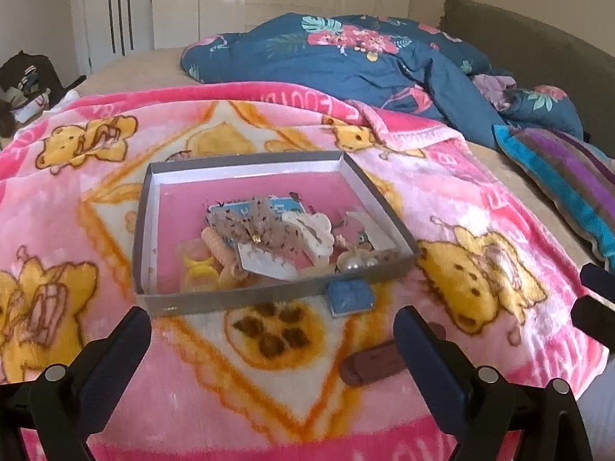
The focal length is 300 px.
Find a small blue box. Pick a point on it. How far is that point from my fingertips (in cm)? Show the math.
Where the fingertips would meet: at (270, 307), depth: about 13.1 cm
Small blue box: at (348, 295), depth: about 27.8 cm
Forward = object depth - fingertip depth = 27.8 - 13.1 = 14.7 cm
Right of the fingertips: about 7.4 cm
Down from the fingertips: about 2.9 cm
Distance = sqrt(forward^2 + right^2 + down^2) = sqrt(14.7^2 + 7.4^2 + 2.9^2) = 16.7 cm
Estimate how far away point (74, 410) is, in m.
0.055
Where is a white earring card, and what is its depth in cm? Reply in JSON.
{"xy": [271, 265], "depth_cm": 28.8}
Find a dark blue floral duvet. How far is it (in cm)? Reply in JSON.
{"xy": [350, 56], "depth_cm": 59.6}
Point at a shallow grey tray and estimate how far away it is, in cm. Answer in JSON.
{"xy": [242, 297], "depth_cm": 27.4}
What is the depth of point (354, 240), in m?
0.329
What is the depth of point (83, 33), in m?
2.264
